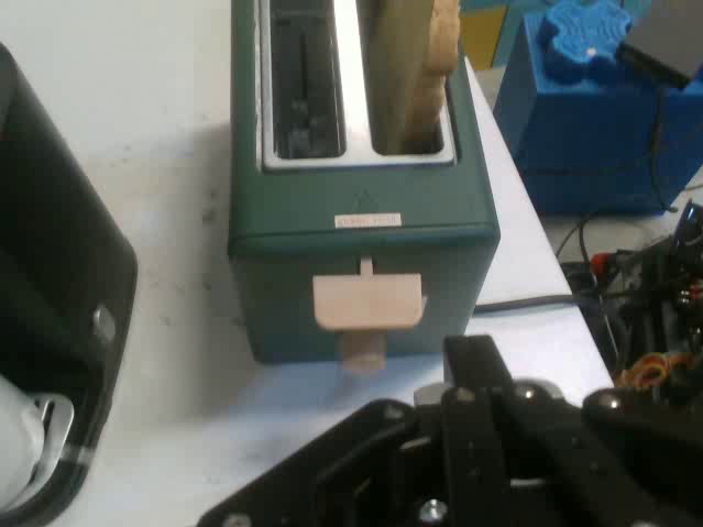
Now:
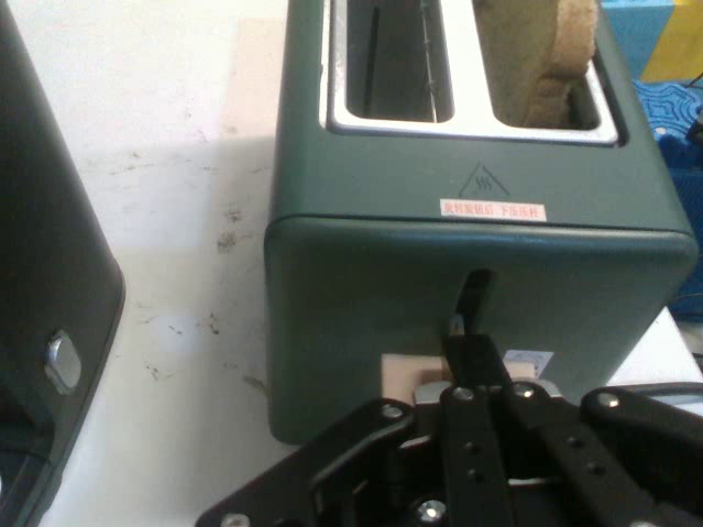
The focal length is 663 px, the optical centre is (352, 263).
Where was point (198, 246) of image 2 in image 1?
[187, 222]
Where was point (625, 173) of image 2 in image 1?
[456, 184]
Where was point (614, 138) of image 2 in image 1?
[452, 157]
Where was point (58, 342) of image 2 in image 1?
[99, 311]
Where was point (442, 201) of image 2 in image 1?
[336, 217]
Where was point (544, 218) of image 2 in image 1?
[399, 223]
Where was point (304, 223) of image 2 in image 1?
[250, 240]
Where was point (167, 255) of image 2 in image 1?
[164, 231]
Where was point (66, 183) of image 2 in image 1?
[88, 201]
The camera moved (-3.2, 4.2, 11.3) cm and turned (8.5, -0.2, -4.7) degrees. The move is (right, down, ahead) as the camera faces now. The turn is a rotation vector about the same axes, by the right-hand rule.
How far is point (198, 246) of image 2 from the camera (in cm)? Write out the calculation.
In image 1: (187, 222)
Lens distortion: small
With the camera's turn undone = (187, 222) rotated by (-8.5, 0.2, 4.7) degrees = (189, 307)
Disparity in y = 307 - 246 = 61 px
Pixels from centre = 307 - 263 = 44 px
Depth = (focal length · move down - pixels from centre · move ahead) / disparity = (663 · 4.2 - 44 · 11.3) / 61 = (2784.6 - 497.2) / 61 = 2287.4 / 61 = 37.5 cm
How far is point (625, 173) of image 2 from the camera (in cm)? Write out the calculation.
In image 1: (456, 184)
Lens distortion: small
With the camera's turn undone = (456, 184) rotated by (-8.5, 0.2, 4.7) degrees = (460, 291)
Disparity in x = 460 - 625 = -165 px
Pixels from centre = 460 - 352 = 108 px
Depth = (focal length · move right - pixels from centre · move ahead) / disparity = (663 · (-3.2) - 108 · 11.3) / (-165) = (-2121.6 - 1220.4) / (-165) = -3342 / (-165) = 20.3 cm
